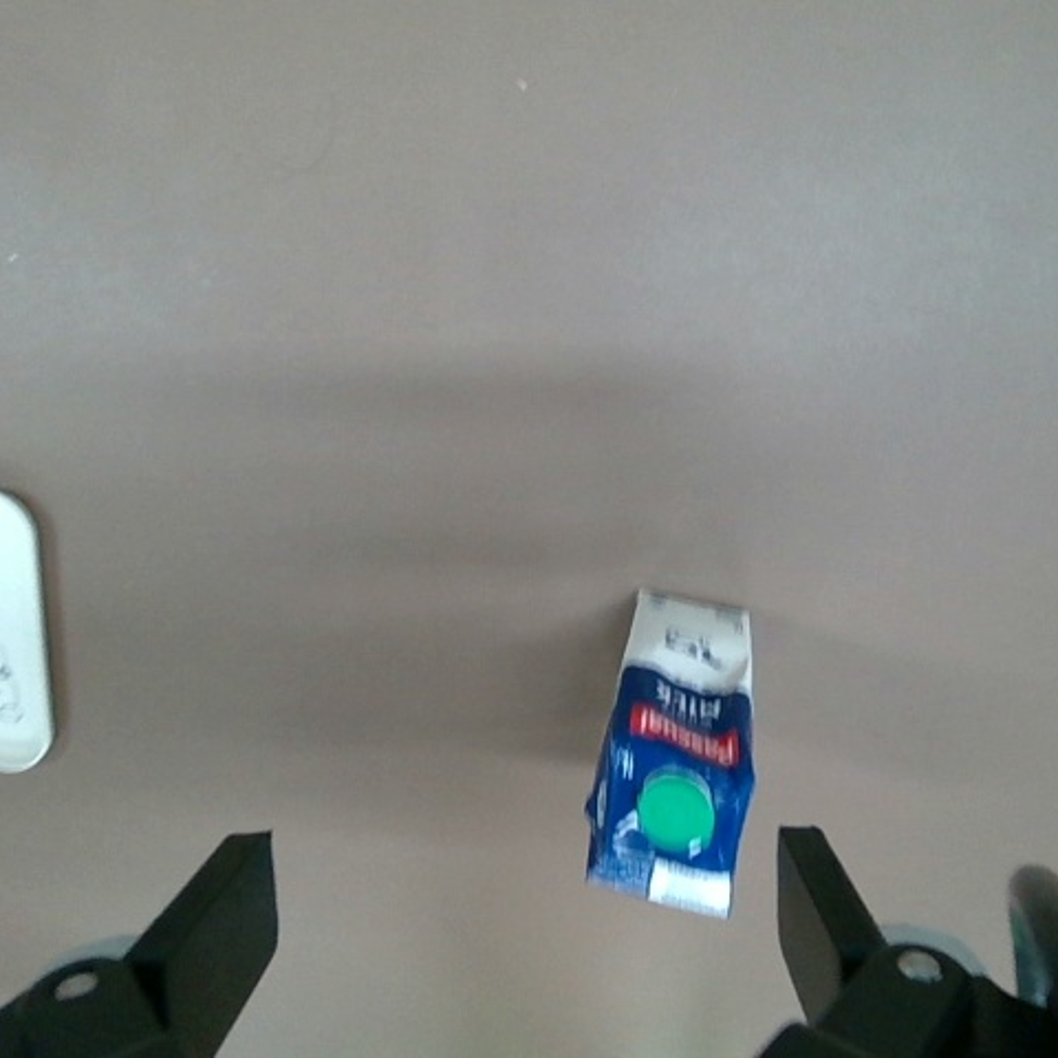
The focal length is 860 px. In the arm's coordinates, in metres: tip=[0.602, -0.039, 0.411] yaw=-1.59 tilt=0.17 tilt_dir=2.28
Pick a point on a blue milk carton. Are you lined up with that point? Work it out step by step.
Blue milk carton: pixel (668, 805)
Spot straight below the gripper: (640, 482)
Gap right in the picture ≈ 0.025 m
Gap up in the picture ≈ -0.114 m
Picture right, in the arm's axes = (cos(yaw), sin(yaw)) = (cos(-1.59), sin(-1.59)) = (-0.019, -1.000)
Picture up, in the arm's axes = (-sin(yaw), cos(yaw)) = (1.000, -0.019)
Move = gap right × picture right + gap up × picture up = 0.025 × (-0.019, -1.000) + (-0.114) × (1.000, -0.019) = (-0.114, -0.023) m
Target = tip + move = (0.602, -0.039) + (-0.114, -0.023) = (0.488, -0.062) m
Length of the move = √((-0.114)² + (-0.023)²) = 0.116 m
Lined up (within 0.02 m)? 0.116 ≥ 0.02, so no
